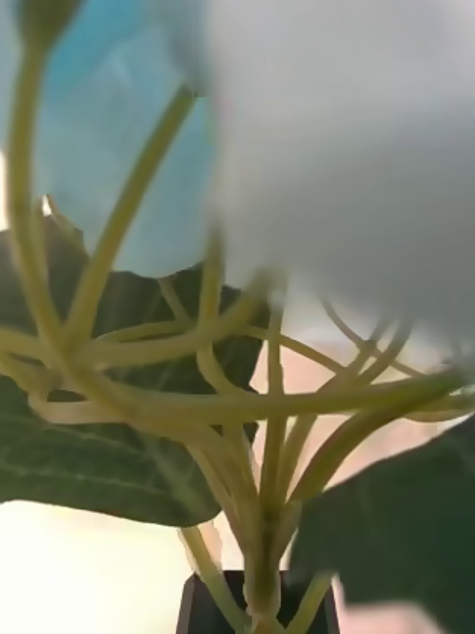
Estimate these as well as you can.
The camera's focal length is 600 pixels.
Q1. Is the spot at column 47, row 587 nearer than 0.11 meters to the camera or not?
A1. Nope.

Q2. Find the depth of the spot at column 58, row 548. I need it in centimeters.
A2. 21.4 centimeters.

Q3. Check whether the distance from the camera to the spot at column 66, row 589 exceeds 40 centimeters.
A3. Nope.

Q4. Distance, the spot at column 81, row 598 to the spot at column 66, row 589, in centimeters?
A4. 0.6 centimeters.

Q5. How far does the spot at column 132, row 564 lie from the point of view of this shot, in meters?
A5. 0.221 meters.

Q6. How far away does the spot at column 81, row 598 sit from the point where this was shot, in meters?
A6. 0.216 meters.

